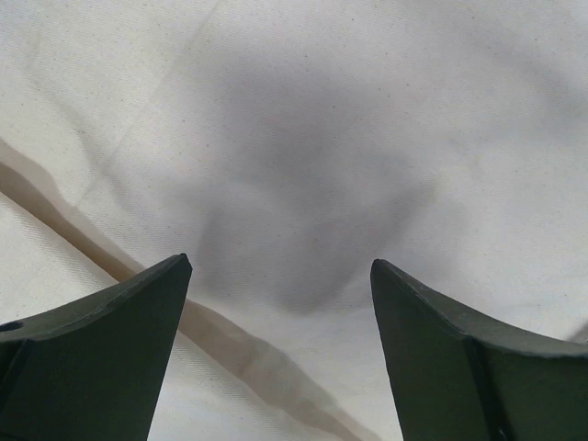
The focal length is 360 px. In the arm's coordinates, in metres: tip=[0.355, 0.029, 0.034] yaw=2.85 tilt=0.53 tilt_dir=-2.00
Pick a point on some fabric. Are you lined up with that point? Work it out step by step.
Fabric: pixel (287, 142)
Where the gripper would land: (276, 243)
Error right in the picture ~ 0.005 m
Error up in the picture ~ 0.047 m
Picture right, in the arm's axes = (cos(yaw), sin(yaw)) = (cos(2.85), sin(2.85)) = (-0.958, 0.287)
Picture up, in the arm's axes = (-sin(yaw), cos(yaw)) = (-0.287, -0.958)
Move = error right * picture right + error up * picture up = 0.005 * (-0.958, 0.287) + 0.047 * (-0.287, -0.958) = (-0.018, -0.044) m
Target = tip + move = (0.355, 0.029) + (-0.018, -0.044) = (0.337, -0.015) m
Length of the move = sqrt((-0.018)**2 + (-0.044)**2) = 0.048 m
Lined up (within 0.02 m)? 0.048 >= 0.02, so no
